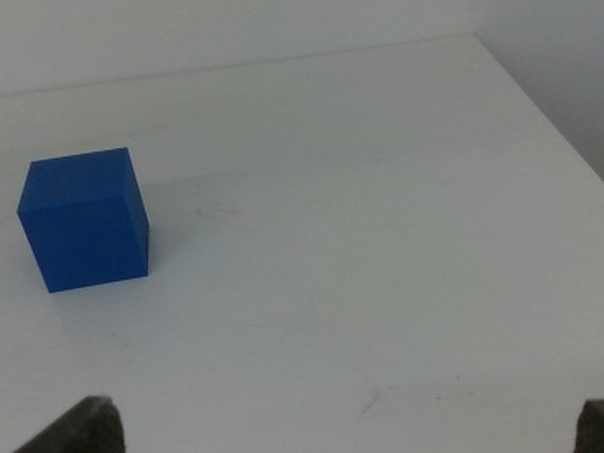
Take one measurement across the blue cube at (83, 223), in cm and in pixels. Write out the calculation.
Real size ≈ 7.1 cm
Edges: (72, 154), (94, 286)
Apparent size = √((94 − 72)² + (286 − 154)²) = 134 px
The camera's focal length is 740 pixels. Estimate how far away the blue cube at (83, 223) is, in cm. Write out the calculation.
Depth = focal length × real size ÷ apparent size = 740 × 7.1 ÷ 134 = 39.2 cm
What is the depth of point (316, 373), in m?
0.323
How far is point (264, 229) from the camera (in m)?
0.417
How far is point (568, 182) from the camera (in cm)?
42.8
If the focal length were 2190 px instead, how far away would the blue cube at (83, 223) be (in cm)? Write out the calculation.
Depth = focal length × real size ÷ apparent size = 2190 × 7.1 ÷ 134 = 116.0 cm
